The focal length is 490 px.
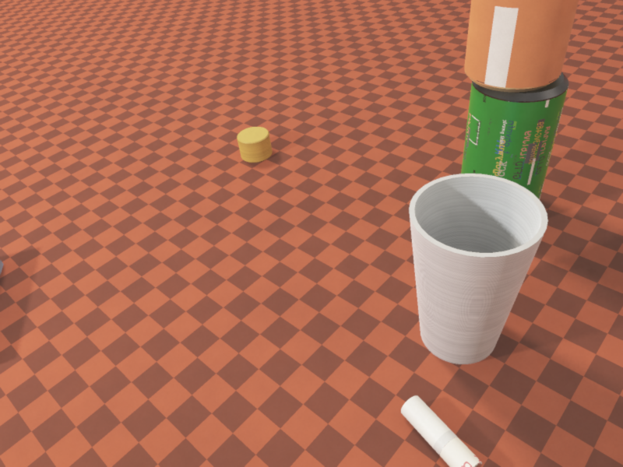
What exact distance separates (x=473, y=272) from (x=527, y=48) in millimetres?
161

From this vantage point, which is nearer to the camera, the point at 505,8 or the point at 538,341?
the point at 505,8

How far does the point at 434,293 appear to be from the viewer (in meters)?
0.283

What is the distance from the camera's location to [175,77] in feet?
2.403

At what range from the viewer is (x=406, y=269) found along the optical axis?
0.392 m

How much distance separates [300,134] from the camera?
0.570 m

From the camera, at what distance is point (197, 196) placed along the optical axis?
0.497 meters

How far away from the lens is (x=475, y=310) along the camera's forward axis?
0.278 metres

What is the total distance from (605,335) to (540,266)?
69 millimetres

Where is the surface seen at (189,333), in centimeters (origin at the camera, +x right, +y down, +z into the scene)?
(-9.0, 7.4, 36.6)

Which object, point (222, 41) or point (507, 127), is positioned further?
point (222, 41)

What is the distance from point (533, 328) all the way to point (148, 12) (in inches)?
37.88

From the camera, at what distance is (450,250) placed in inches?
9.87

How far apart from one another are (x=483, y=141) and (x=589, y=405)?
0.192 meters

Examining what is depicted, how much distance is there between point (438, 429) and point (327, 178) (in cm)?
28.0

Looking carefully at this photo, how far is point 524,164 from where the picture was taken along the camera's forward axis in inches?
14.59

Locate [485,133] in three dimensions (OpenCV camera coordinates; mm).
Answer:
(129, -74, 367)

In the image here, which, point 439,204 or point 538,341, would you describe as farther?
point 538,341

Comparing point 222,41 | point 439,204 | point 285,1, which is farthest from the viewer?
point 285,1

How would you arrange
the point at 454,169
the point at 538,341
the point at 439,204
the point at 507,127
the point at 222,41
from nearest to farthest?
the point at 439,204, the point at 538,341, the point at 507,127, the point at 454,169, the point at 222,41

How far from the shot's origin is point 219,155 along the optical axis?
55.3cm

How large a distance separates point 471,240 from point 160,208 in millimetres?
305

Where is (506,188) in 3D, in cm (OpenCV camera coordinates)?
(11.4, -2.6, 28.9)
